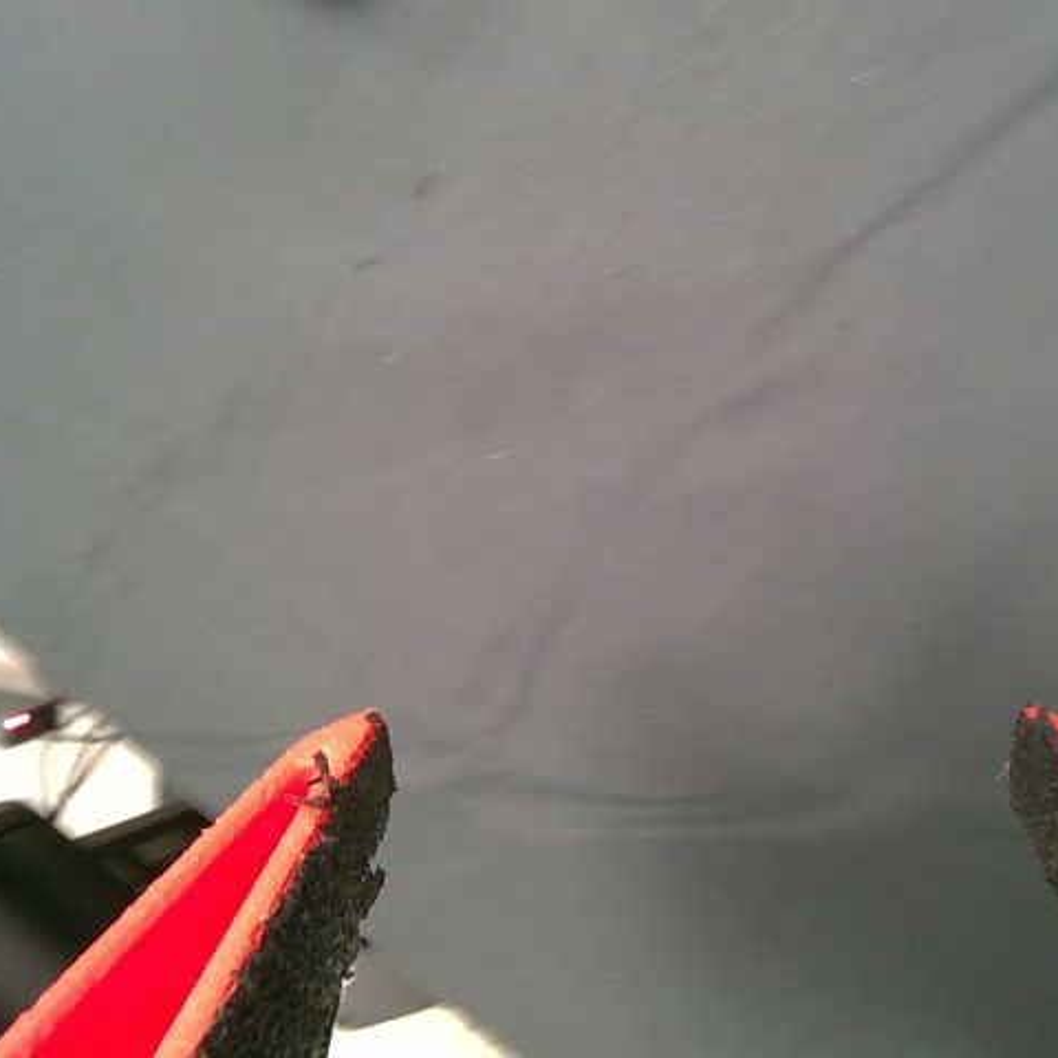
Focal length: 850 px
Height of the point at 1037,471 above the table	0.0 centimeters.
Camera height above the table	19.0 centimeters.
